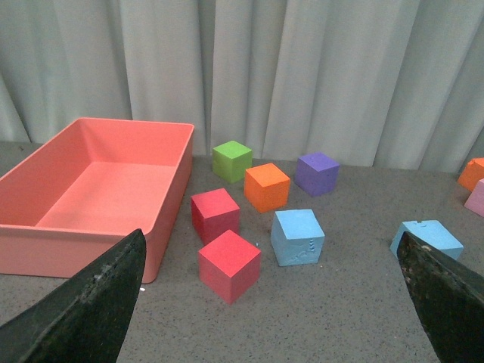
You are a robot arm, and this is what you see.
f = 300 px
**Question:** How far does the embossed blue block at <296, 234> sit to either side of the jaws?
**Answer:** 6.8cm to the right

**Question:** whats the distance gripper tips -> the plain blue block at <429, 231>
**Answer:** about 42.9cm

**Question:** How deep is the embossed blue block at <296, 234> relative to the fingertips, in the gripper's pointing direction?
**Answer:** about 25.6cm

